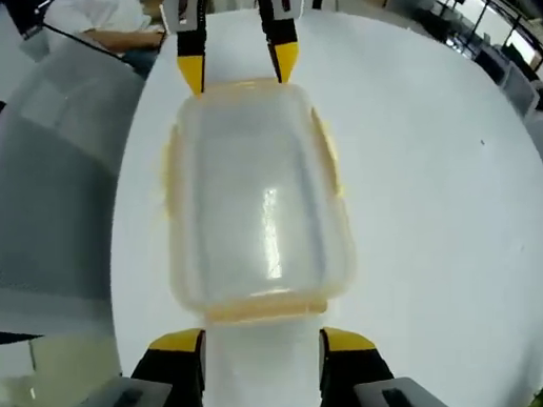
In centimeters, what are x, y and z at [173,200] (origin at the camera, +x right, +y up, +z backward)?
(-10.1, 0.5, -21.3)

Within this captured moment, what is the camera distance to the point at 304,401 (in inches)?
5.64

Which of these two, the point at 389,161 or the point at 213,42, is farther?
the point at 213,42

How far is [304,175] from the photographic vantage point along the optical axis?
0.737ft

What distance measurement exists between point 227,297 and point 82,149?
276 millimetres

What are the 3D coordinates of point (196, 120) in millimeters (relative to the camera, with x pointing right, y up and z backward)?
(-92, 106, -254)

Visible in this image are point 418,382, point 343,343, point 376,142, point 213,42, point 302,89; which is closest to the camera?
point 343,343

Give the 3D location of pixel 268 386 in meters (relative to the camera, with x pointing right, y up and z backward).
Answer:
(0.000, -0.162, -0.150)

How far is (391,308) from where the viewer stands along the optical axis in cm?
17.4

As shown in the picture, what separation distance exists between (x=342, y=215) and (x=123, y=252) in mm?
227

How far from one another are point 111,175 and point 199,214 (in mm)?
185

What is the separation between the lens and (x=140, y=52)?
513 mm

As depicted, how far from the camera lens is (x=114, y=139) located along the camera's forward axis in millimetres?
278

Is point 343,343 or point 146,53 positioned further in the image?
point 146,53

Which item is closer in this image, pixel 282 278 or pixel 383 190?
pixel 282 278

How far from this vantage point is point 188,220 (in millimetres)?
205

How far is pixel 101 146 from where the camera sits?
253 millimetres

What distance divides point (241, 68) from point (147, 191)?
8.99 inches

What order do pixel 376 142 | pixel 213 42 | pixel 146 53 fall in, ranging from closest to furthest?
pixel 376 142 < pixel 213 42 < pixel 146 53

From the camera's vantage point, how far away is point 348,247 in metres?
0.197

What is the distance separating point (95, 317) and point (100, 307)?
0.64 inches

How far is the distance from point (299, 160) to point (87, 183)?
27.3 cm

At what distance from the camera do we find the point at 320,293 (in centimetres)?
18.1
